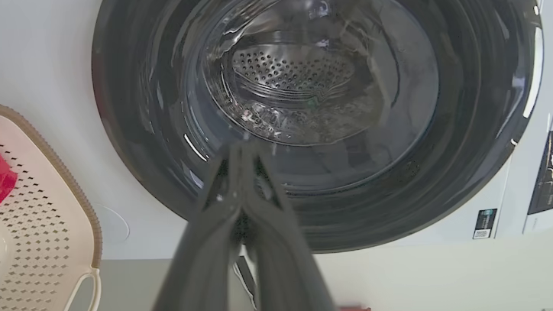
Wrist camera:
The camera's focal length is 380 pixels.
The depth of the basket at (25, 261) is 558 millimetres.
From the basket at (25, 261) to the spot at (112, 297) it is 314 millimetres.
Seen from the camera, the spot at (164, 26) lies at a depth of 388 millimetres.
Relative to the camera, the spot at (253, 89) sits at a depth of 498 millimetres.
